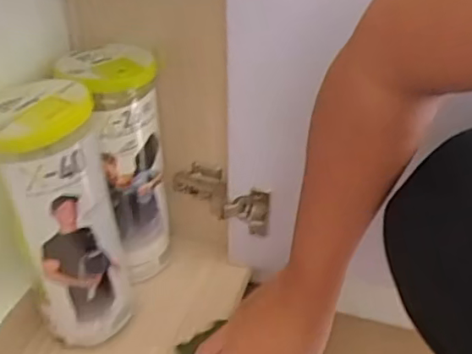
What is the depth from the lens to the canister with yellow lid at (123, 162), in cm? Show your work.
Edges: (69, 52), (155, 275)
Physical span across the line of sight ≈ 22.6 cm
Span in the image = sqrt((155 - 69)^2 + (275 - 52)^2) = 239 px
Focal length ≈ 560 px
Depth = focal length * physical span / span in the image = 560 * 22.6 / 239 = 53.0 cm
